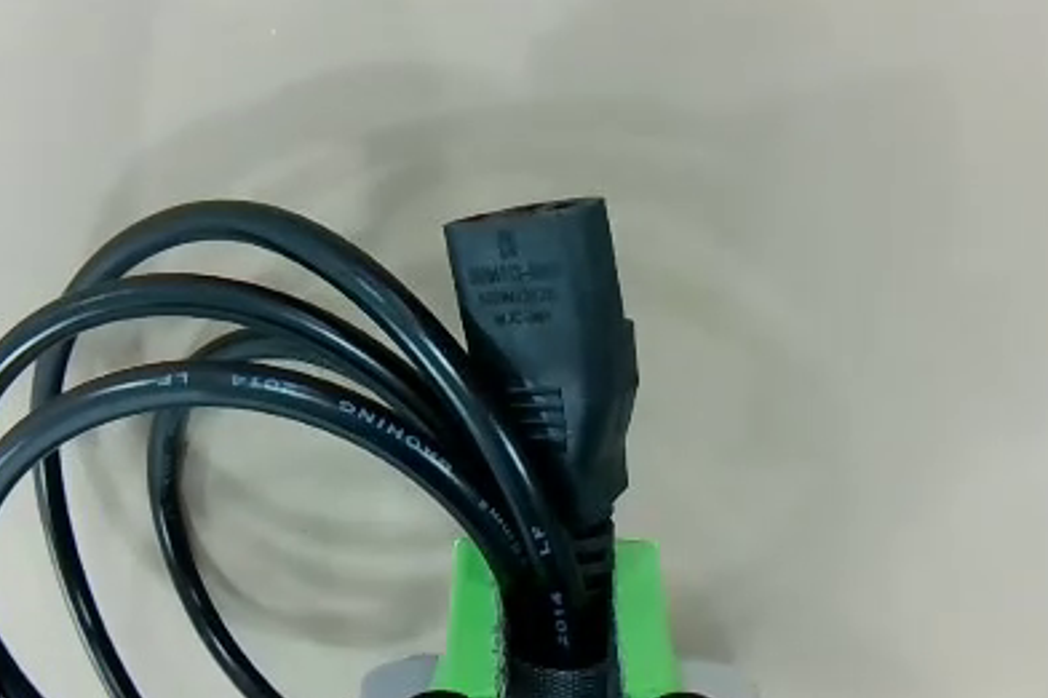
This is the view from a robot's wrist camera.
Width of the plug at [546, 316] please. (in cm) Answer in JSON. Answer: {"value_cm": 1.8}
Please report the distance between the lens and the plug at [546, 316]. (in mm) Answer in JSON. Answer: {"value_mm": 126}
